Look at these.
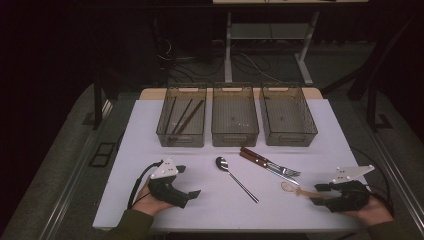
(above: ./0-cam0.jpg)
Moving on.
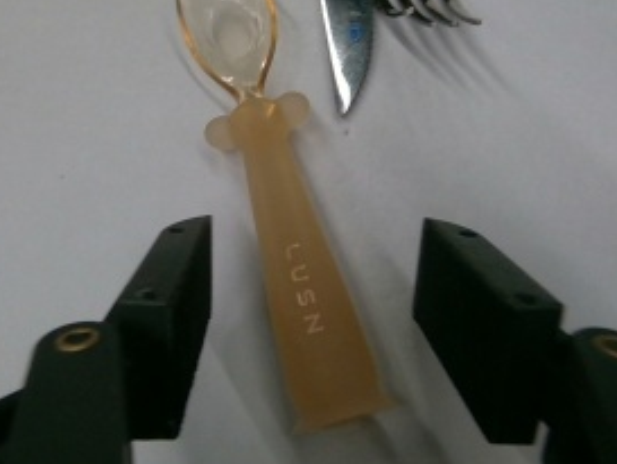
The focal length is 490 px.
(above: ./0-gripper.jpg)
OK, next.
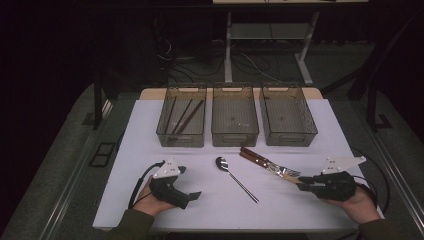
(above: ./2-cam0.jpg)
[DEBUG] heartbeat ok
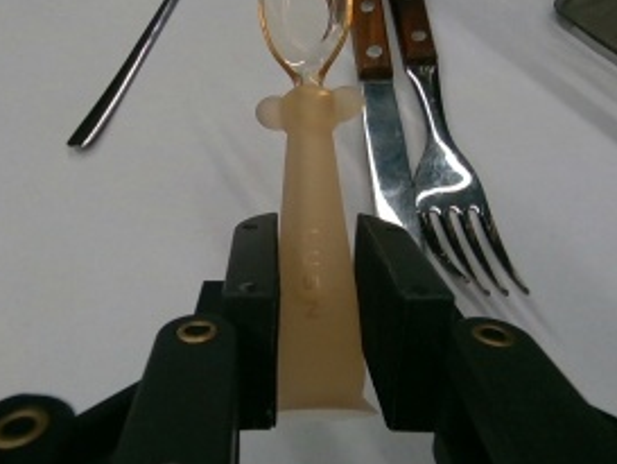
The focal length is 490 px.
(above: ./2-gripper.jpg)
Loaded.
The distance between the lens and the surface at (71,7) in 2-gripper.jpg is 22.9 cm.
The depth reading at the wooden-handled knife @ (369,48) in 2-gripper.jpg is 19.5 cm.
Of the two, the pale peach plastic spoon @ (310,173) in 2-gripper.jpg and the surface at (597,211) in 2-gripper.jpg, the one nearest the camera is the pale peach plastic spoon @ (310,173) in 2-gripper.jpg.
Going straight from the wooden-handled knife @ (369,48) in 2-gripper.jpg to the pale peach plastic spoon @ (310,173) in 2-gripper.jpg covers 11.4 cm.
